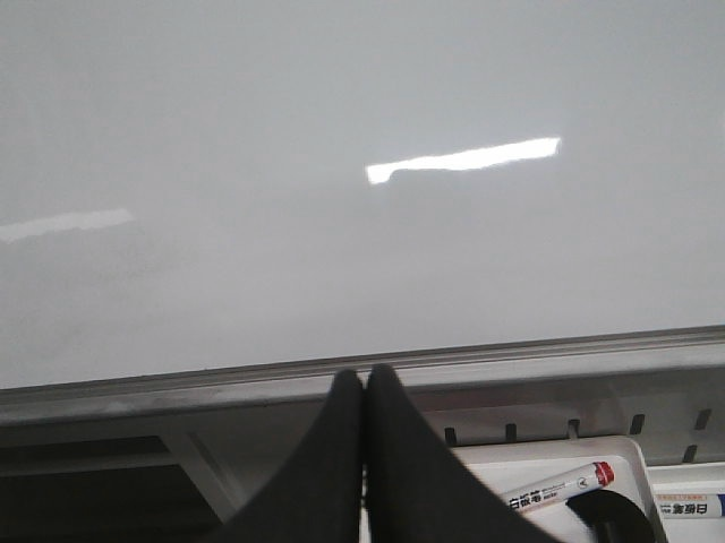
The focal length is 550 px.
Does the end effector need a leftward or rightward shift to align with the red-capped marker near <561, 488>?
Right.
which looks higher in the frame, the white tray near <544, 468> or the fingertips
The fingertips.
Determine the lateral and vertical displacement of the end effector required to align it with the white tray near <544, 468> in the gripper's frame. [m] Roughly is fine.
Right by 0.13m, then down by 0.20m.
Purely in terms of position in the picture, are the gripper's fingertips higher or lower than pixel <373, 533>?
Higher.
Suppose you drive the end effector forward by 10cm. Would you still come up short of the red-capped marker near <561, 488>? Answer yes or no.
Yes.
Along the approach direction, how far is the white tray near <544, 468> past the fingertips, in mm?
Roughly 212mm.
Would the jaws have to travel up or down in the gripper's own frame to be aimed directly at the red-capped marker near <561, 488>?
Down.
